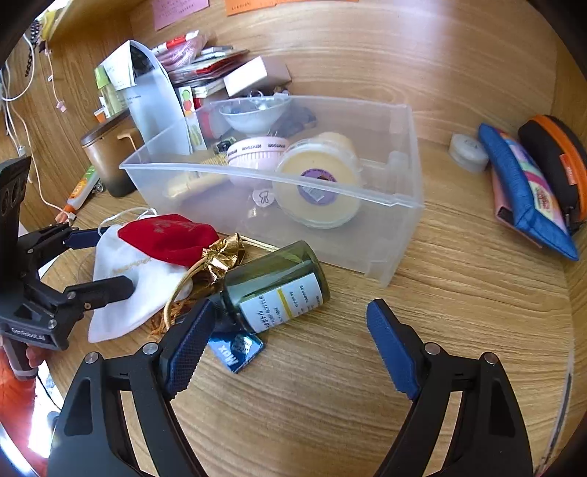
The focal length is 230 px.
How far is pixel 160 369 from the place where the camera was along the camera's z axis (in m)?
0.061

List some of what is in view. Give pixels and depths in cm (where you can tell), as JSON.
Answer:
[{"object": "white bag", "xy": [145, 290], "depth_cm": 13.1}, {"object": "green bottle", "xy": [275, 283], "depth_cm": 11.5}, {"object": "clear plastic bin", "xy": [272, 180]}, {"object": "gold bow", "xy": [224, 257], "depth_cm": 15.6}, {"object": "black-orange case", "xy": [554, 161]}, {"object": "blue sachet", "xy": [239, 349], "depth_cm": 12.5}]

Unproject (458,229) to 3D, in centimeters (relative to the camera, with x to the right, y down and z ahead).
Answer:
(15.9, -1.4, 17.1)

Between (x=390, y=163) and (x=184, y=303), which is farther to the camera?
(x=390, y=163)

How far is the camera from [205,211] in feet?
0.568

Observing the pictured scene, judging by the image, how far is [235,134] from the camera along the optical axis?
29.4 centimetres

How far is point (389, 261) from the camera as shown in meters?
0.126

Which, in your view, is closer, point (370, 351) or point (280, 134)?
point (370, 351)

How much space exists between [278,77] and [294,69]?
45mm

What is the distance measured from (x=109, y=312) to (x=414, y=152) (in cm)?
24.1

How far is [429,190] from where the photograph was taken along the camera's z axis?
0.207m

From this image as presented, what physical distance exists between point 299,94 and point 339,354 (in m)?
0.354

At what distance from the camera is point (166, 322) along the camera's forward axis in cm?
11.9

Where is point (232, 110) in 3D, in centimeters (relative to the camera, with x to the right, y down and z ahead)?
(-7.6, -17.8, 25.8)

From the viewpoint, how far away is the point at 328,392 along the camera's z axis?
0.110 meters

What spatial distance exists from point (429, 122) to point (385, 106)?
0.454 feet

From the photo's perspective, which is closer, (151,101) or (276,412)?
(276,412)

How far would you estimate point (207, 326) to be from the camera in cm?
9.9
